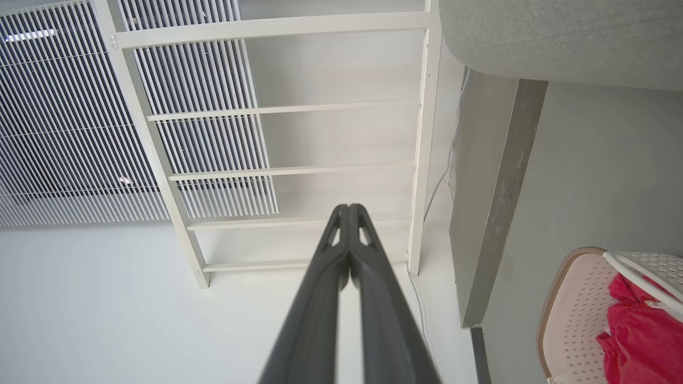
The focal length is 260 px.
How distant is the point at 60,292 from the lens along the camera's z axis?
1.01 metres

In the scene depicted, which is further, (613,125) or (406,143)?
(406,143)

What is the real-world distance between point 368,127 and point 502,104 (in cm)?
47.6

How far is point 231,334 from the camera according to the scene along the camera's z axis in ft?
3.13

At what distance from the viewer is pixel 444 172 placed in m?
1.07

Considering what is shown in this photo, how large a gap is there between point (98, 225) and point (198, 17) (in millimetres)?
1014

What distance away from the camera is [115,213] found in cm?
109.6

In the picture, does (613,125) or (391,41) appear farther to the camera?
(391,41)

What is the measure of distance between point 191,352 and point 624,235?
4.179 ft

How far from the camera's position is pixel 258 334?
3.127ft

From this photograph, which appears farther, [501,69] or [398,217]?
[398,217]

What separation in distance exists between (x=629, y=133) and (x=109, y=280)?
1634 mm

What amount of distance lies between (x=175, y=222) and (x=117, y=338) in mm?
546

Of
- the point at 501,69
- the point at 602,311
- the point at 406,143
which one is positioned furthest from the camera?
the point at 406,143

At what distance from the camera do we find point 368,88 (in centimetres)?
95.9

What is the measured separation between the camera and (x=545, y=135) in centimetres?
60.7

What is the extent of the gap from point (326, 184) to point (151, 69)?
697 millimetres

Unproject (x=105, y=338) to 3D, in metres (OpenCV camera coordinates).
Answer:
(-0.927, 0.585, 0.950)

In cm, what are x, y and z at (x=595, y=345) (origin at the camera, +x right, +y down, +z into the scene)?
(44.5, 27.9, 43.8)

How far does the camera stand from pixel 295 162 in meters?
1.08

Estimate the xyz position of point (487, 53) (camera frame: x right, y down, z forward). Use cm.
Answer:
(17.0, -16.0, 30.5)

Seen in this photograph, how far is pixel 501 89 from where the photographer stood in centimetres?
65.7

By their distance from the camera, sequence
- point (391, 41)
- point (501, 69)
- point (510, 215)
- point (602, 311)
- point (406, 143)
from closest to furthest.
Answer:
point (501, 69)
point (602, 311)
point (510, 215)
point (391, 41)
point (406, 143)
